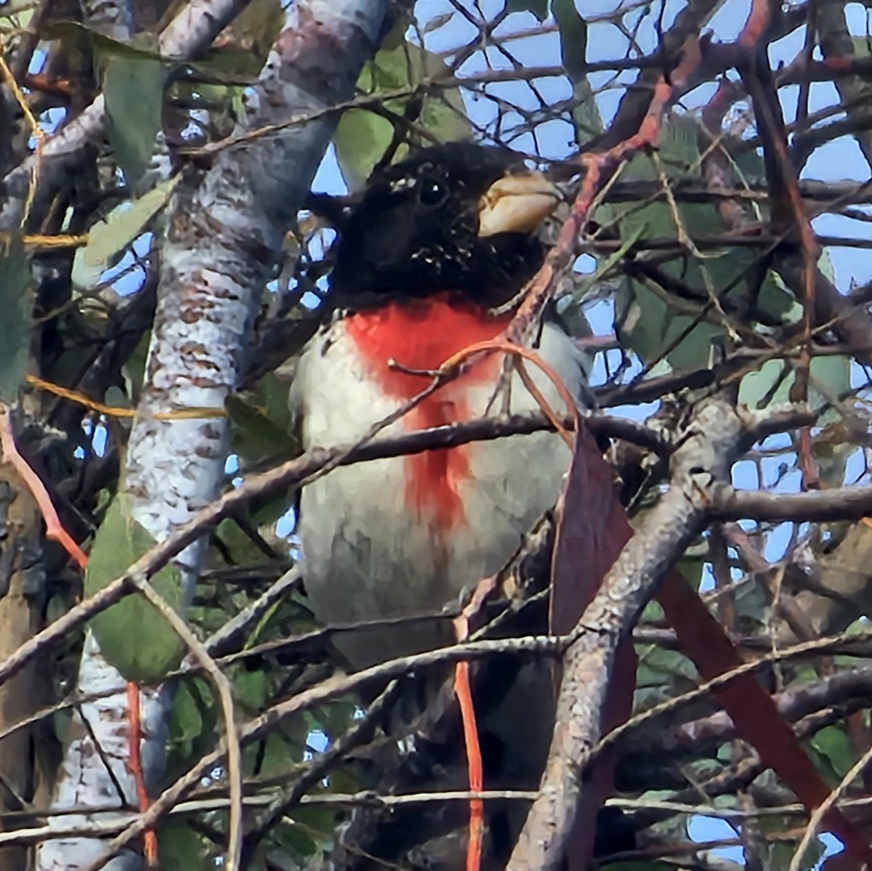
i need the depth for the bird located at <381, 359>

approximately 0.548 m

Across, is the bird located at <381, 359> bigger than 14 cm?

no

